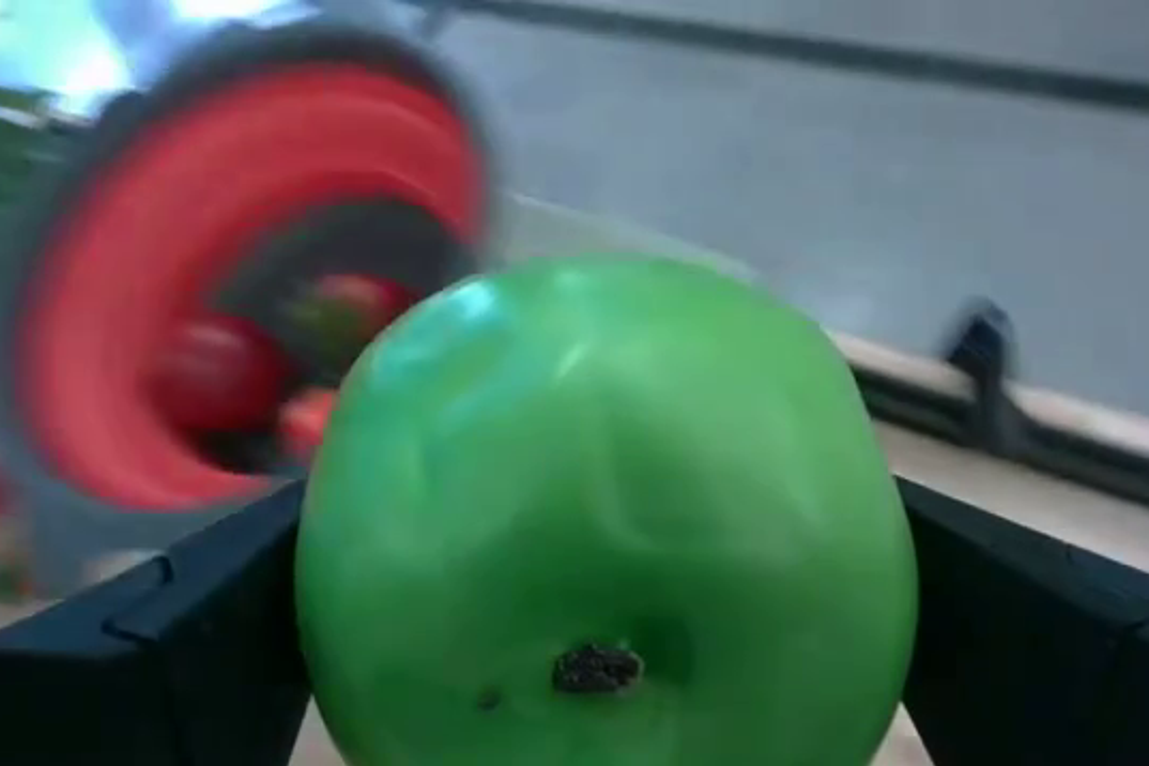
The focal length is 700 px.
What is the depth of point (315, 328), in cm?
27.1
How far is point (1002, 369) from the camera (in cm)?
33.4
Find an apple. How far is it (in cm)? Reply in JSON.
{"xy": [604, 563], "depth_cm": 6.8}
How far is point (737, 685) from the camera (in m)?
0.070
